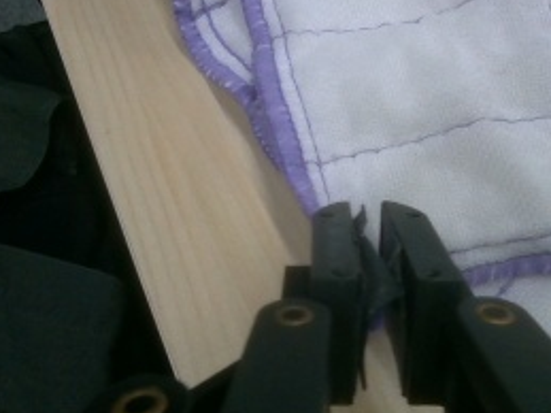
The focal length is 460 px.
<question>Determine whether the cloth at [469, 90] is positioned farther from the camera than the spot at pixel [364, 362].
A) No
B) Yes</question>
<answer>B) Yes</answer>
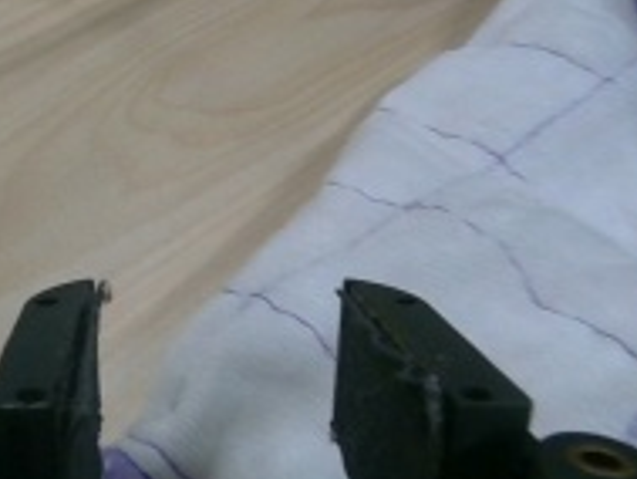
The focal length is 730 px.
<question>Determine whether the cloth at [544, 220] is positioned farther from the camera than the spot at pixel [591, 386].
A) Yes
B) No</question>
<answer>A) Yes</answer>
